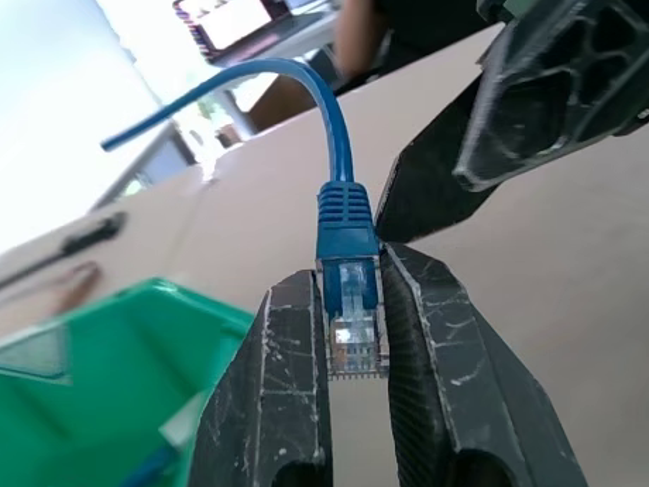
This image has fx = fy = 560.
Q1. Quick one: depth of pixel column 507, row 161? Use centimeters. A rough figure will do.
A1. 10 centimeters.

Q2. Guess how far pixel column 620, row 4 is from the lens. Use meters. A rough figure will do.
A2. 0.09 meters.

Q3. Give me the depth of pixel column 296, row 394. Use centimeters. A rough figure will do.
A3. 6 centimeters.

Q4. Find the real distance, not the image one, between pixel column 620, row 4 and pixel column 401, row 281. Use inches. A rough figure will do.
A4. 2 inches.

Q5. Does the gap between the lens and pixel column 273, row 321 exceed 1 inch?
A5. Yep.

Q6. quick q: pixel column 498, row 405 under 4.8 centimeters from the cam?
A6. Nope.

